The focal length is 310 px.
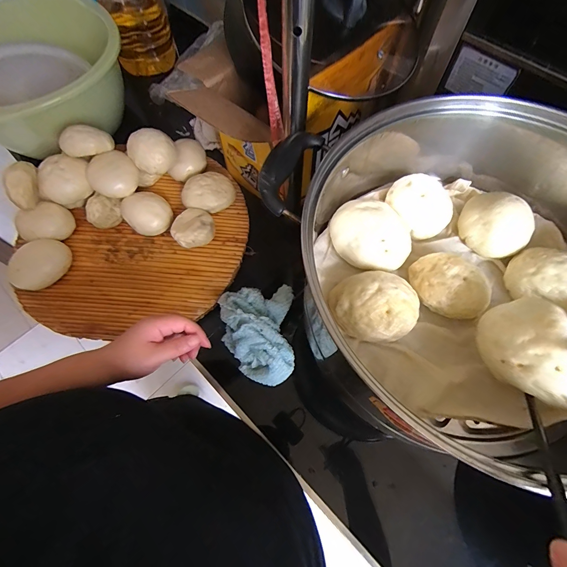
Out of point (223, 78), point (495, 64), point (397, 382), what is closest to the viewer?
point (397, 382)

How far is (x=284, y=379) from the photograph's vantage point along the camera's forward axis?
508 mm

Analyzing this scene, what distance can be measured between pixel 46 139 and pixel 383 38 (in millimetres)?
666

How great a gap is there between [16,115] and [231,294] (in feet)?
1.608

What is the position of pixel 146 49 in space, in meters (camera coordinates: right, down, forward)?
(-0.352, -0.603, 0.792)

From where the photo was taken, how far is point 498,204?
37.6 centimetres

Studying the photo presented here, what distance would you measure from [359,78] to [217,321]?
0.482 m

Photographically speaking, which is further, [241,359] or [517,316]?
[241,359]

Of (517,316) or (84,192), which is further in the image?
(84,192)

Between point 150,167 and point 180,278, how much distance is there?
220mm

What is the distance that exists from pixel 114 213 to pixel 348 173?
0.461 m

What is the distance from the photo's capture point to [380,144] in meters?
0.361

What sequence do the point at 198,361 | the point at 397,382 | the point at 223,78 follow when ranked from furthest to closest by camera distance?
the point at 198,361, the point at 223,78, the point at 397,382

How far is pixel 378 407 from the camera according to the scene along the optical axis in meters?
0.280

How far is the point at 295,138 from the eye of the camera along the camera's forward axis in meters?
0.333

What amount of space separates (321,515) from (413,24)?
5.117 ft

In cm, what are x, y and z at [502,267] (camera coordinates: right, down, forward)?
(27.3, -2.0, 39.0)

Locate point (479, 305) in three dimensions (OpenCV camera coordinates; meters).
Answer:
(0.211, 0.024, 0.339)

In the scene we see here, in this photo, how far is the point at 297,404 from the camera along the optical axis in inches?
41.29

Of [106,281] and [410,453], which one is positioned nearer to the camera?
[106,281]

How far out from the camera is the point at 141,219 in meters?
0.574

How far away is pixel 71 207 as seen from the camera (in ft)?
1.973

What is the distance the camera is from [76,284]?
0.569 metres
